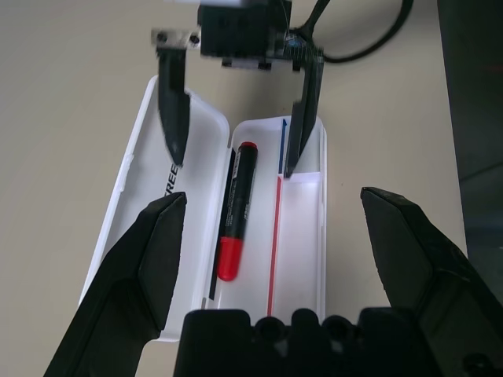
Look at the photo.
Q: Jaw opening for the red-capped black marker? Give it in cm. Return JSON.
A: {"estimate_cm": 1.7}
Q: How far is the red-capped black marker from where the picture was taken? Give it in cm. Return JSON.
A: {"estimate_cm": 25.8}
Q: Give an estimate of the overall length of the red-capped black marker. Give it in cm. Return JSON.
A: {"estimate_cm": 12.4}
